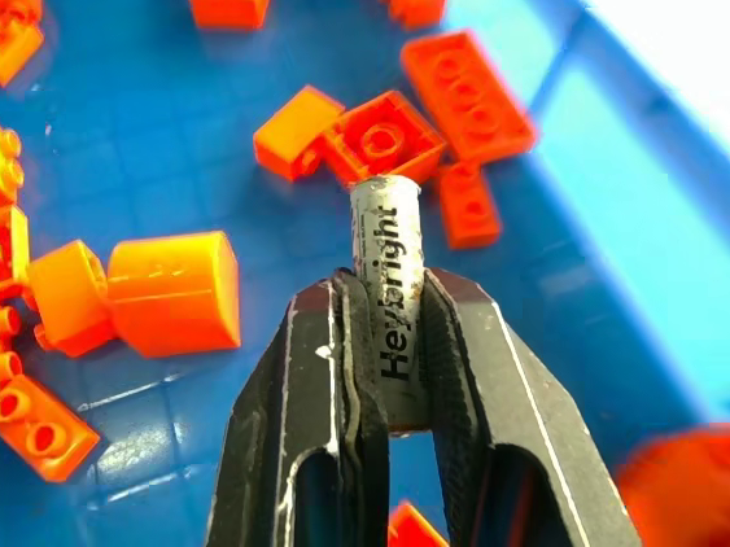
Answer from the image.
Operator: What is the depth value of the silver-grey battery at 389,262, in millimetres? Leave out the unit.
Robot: 93
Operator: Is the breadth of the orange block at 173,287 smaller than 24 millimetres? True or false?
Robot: False.
